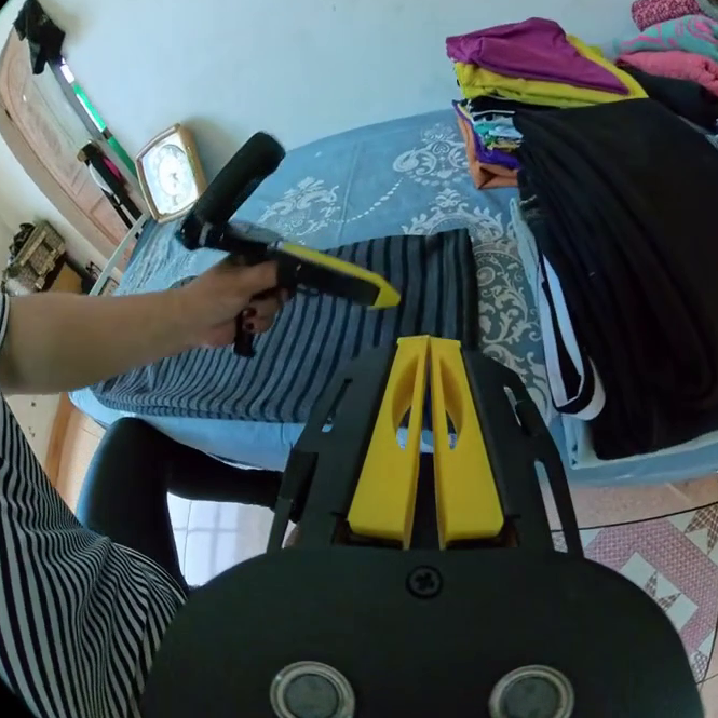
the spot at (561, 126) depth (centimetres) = 22.5
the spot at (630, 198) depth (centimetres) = 15.9
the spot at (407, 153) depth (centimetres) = 74.2
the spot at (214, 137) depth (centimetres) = 108.4
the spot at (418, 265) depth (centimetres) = 48.2
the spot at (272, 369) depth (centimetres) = 51.7
